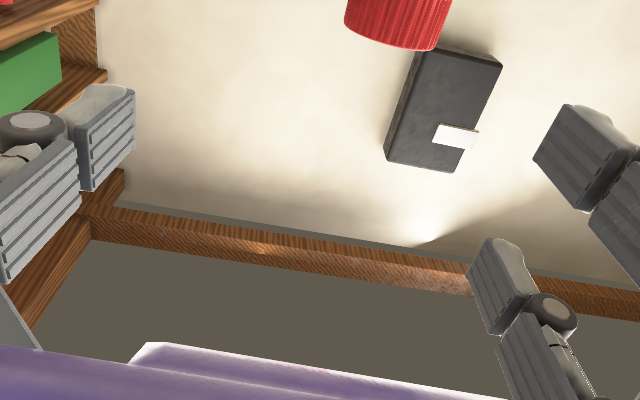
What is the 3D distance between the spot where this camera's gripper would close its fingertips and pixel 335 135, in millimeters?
2011

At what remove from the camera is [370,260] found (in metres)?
2.036

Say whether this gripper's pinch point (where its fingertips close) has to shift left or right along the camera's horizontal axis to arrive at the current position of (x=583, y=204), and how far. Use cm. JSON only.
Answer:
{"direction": "right", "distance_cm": 6.8}

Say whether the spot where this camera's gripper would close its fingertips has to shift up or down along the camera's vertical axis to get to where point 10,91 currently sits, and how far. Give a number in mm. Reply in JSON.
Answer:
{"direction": "up", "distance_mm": 292}

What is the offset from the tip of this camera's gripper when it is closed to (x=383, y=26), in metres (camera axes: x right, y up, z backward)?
(0.027, 0.069, -0.058)

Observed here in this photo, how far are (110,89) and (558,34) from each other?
7.161ft

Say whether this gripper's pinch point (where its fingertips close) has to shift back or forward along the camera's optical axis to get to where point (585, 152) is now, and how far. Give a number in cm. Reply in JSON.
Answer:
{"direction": "back", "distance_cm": 2.8}

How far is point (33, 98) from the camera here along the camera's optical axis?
52.71 inches

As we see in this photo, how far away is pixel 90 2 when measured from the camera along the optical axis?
5.559ft

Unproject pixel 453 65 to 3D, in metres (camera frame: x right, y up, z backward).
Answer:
(0.552, 0.556, -1.788)

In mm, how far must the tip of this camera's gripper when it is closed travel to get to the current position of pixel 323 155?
2059

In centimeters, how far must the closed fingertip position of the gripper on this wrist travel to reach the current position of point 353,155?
207.0

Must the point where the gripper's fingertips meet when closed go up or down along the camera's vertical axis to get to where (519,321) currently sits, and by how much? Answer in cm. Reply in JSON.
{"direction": "down", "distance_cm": 5.0}

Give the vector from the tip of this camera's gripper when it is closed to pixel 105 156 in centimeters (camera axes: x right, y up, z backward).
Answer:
(-6.4, -0.1, 2.5)

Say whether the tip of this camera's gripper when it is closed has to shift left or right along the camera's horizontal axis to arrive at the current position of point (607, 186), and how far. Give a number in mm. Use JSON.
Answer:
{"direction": "right", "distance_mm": 73}

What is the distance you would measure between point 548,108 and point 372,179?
0.908 metres

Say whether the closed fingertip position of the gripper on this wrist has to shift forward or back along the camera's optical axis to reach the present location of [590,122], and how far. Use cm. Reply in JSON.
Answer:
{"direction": "back", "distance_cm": 2.6}

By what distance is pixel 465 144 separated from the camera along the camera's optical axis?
1.986 m

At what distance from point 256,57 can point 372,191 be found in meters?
0.911

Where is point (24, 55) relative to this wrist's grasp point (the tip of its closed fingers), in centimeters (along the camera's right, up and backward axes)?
(-85.9, 40.5, -110.6)
